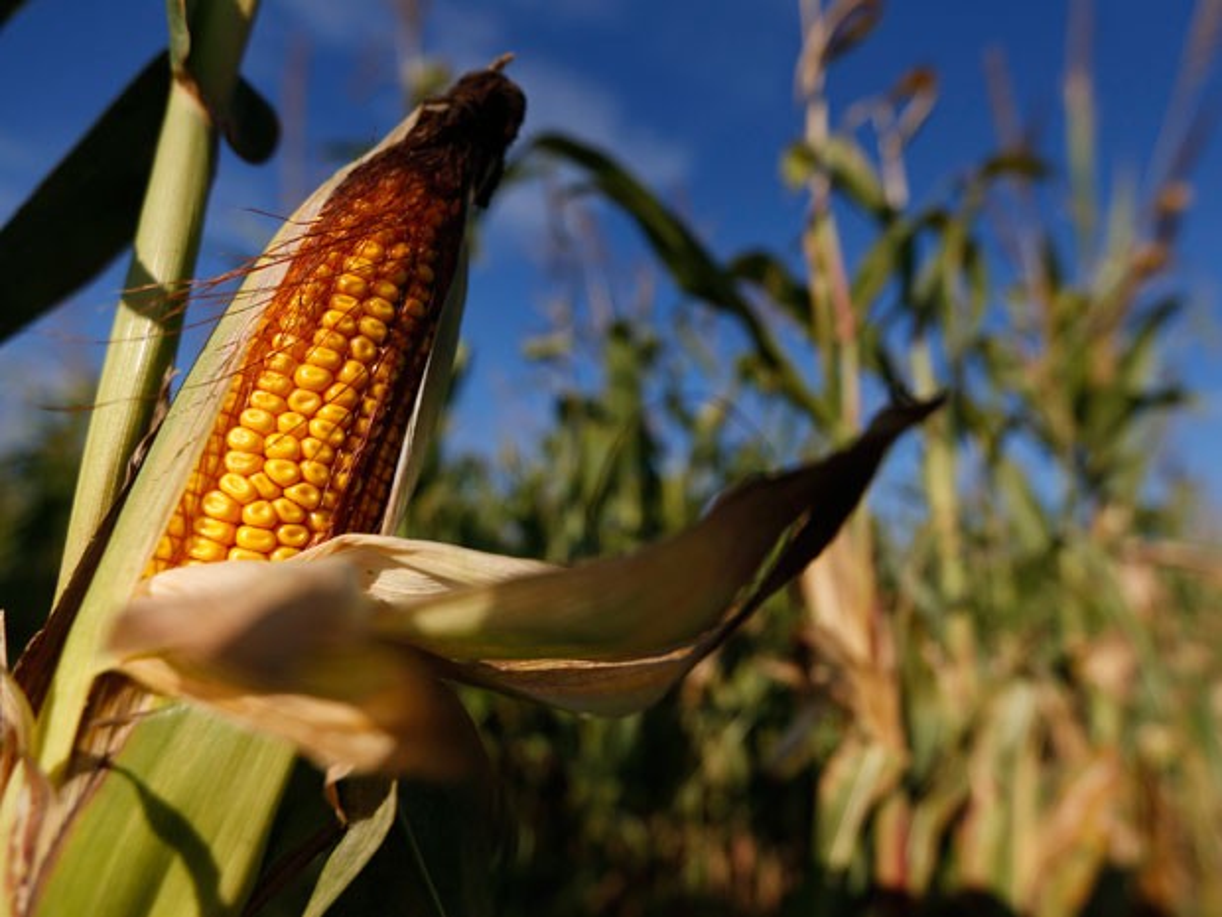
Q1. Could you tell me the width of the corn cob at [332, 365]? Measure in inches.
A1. That'd be about 1.7 inches.

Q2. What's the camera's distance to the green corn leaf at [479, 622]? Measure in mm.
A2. Estimated at 208 millimetres.

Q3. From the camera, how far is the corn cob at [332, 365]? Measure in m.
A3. 0.261 metres from the camera.

